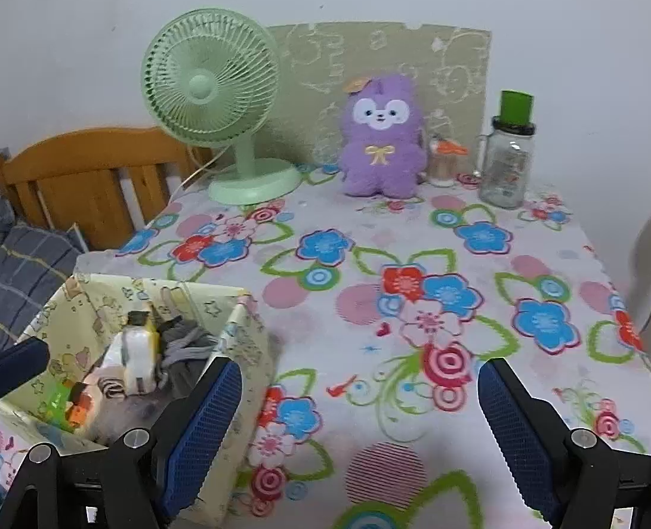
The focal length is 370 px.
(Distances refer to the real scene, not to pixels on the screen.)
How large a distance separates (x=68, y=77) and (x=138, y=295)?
33.30 inches

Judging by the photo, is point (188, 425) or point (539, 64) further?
point (539, 64)

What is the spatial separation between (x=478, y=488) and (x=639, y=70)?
0.772 meters

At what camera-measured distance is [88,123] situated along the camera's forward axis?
2.535 feet

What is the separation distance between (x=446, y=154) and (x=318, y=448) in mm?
487

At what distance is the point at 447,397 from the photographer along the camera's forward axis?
0.287 m

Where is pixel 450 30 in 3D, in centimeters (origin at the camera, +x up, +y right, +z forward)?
(41.6, 21.1, 52.5)

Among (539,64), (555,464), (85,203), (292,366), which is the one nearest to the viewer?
(555,464)

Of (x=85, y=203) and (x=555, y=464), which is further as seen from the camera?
(x=85, y=203)

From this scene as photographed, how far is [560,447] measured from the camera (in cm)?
6.4

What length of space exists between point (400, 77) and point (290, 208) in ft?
1.012

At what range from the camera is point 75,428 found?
0.220 meters

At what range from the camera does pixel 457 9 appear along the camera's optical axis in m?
0.498

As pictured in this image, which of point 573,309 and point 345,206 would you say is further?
point 345,206

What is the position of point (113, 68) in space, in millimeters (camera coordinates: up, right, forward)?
(460, -515, 675)

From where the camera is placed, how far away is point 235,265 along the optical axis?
0.465 metres

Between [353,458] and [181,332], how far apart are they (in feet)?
0.520

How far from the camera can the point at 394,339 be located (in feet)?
1.137

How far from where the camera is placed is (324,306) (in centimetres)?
39.1

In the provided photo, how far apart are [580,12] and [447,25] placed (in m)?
0.264

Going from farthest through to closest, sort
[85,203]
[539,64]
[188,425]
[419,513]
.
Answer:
[85,203]
[539,64]
[419,513]
[188,425]

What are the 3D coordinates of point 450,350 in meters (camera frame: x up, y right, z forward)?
(-0.082, 0.118, 0.328)

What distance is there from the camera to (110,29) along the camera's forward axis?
0.617 m
